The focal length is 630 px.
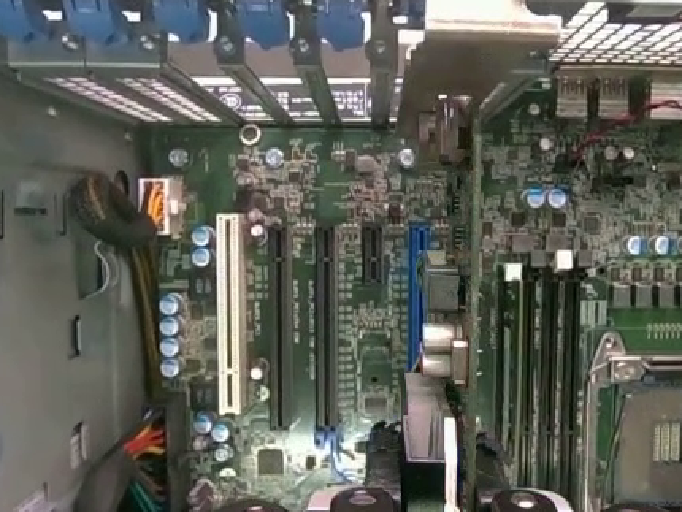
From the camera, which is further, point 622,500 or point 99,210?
point 622,500

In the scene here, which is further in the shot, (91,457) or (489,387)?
(489,387)

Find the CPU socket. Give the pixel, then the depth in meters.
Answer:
[681,416], 0.272 meters

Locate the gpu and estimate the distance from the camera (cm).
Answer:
(432,439), 13.0 cm

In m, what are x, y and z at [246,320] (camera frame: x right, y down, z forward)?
(-0.041, 0.029, 0.282)

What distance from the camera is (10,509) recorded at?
189 millimetres

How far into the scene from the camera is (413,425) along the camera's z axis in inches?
5.36

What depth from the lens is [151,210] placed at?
0.828ft

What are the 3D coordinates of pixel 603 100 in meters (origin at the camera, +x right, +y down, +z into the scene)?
(0.110, -0.066, 0.253)

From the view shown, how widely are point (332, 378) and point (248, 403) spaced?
0.040m

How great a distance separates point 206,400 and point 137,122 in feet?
0.401

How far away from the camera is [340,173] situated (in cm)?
27.8

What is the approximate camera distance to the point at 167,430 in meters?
0.264

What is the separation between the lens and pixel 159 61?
0.171m

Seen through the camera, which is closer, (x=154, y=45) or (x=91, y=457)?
(x=154, y=45)

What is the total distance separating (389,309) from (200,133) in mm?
113

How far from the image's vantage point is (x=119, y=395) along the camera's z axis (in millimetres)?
261

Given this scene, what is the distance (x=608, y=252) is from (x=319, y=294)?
0.430ft

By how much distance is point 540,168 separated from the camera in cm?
27.2
